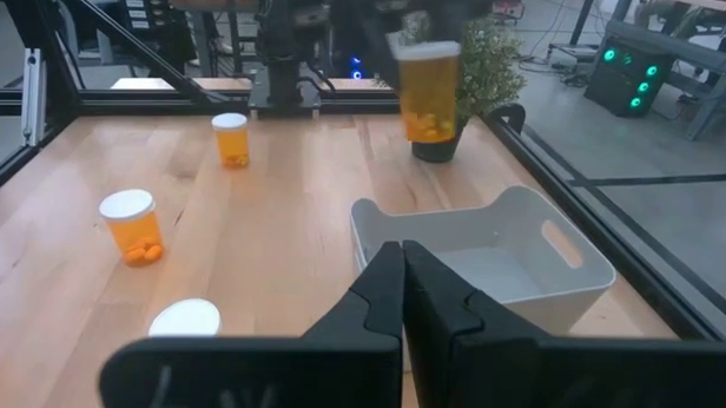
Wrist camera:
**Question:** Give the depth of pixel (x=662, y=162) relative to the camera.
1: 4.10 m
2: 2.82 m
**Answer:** 2

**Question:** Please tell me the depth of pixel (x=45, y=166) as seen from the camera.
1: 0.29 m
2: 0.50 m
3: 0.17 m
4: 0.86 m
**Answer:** 2

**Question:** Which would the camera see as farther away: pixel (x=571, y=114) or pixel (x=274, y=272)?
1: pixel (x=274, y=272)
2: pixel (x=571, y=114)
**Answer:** 2

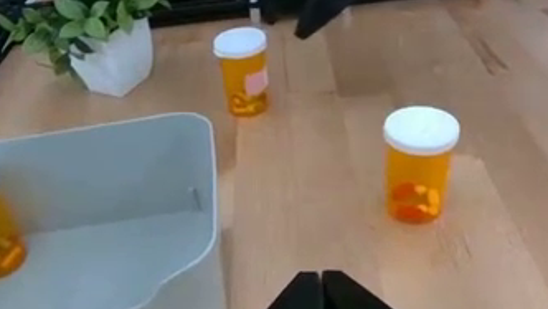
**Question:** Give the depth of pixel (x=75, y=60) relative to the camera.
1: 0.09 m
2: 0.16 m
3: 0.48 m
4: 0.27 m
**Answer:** 3

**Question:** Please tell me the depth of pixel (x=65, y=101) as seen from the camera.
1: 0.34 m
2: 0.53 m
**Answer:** 2

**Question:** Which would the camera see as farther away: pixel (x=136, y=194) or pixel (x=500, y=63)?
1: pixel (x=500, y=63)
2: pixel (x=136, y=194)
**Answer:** 1

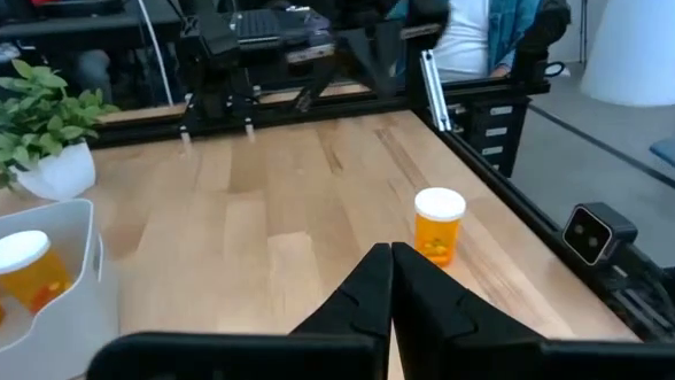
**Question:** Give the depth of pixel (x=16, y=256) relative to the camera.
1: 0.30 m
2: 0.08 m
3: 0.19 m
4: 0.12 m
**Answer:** 1

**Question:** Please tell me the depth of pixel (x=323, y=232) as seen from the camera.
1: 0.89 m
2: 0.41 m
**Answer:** 2

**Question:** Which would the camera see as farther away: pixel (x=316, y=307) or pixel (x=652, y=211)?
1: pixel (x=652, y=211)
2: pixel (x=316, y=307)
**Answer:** 1

